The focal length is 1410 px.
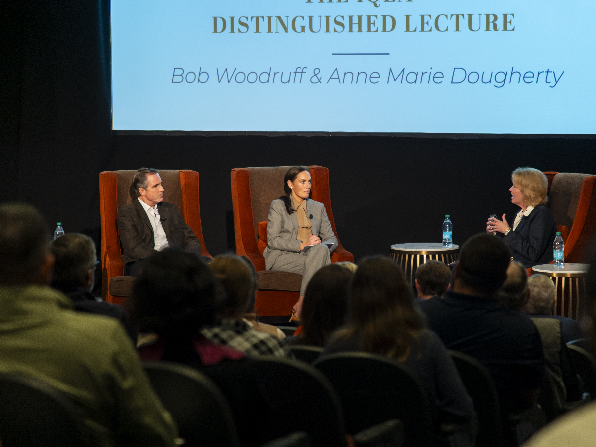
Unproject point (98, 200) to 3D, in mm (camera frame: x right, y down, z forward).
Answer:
(-1641, -193, 11565)

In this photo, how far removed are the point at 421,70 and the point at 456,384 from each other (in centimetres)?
783

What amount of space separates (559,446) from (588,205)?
28.3ft

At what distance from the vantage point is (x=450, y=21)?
11.0 meters

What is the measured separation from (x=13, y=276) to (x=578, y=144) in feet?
30.2

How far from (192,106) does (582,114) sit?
313cm

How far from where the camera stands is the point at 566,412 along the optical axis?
430cm

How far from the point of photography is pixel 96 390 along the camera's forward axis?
2.35 m

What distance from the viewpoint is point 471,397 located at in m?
3.78

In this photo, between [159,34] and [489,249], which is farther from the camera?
[159,34]

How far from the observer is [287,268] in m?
9.68

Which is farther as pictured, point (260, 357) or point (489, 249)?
point (489, 249)

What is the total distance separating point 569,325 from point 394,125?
6019 mm

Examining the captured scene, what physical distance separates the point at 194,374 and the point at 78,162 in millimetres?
9178

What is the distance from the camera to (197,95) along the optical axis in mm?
11459

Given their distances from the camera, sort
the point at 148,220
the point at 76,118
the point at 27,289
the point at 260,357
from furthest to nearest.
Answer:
1. the point at 76,118
2. the point at 148,220
3. the point at 260,357
4. the point at 27,289

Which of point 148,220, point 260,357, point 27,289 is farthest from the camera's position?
point 148,220

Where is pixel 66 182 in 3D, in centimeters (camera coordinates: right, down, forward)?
(-188, -33, 1142)

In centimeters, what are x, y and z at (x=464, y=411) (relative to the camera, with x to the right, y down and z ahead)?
(42, 47, 352)

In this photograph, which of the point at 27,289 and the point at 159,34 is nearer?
the point at 27,289

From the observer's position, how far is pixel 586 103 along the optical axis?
1096 cm

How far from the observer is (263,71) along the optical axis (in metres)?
11.3

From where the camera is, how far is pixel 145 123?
11.6 metres
